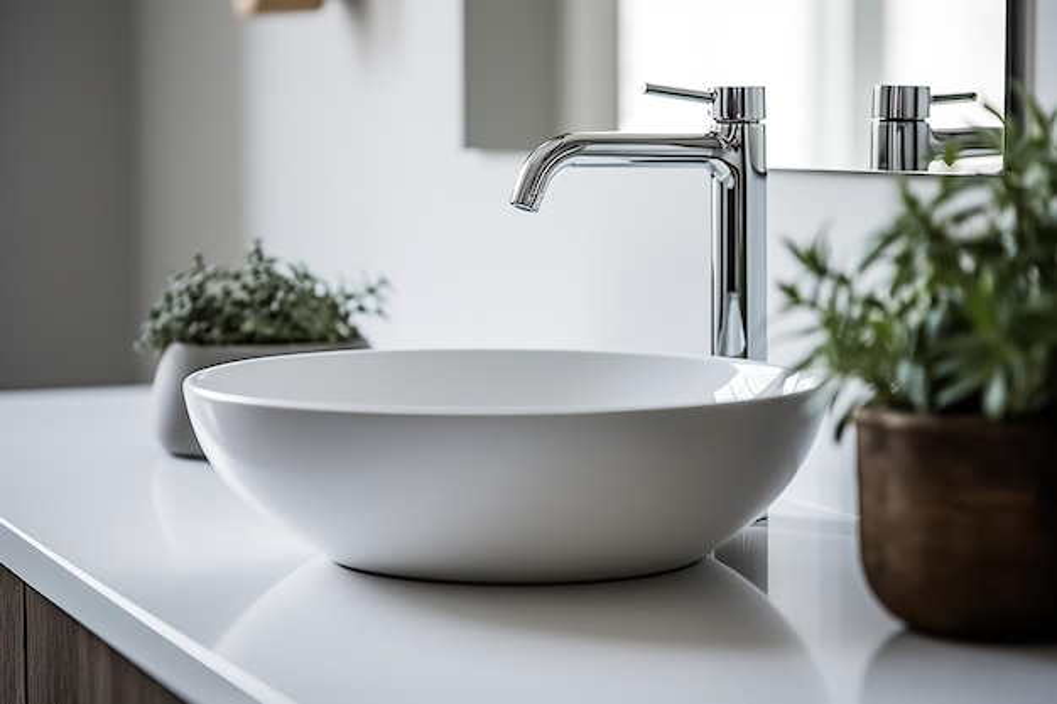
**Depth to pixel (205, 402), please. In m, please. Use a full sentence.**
The camera sees pixel (205, 402) at a depth of 1.53 meters.

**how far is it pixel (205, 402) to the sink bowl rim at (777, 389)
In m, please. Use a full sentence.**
The distance separating pixel (205, 402) and the sink bowl rim at (777, 389) is roughly 0.38 meters.

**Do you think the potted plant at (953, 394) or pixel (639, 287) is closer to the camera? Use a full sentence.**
In the depth comparison of the potted plant at (953, 394) and pixel (639, 287), the closer one is the potted plant at (953, 394).

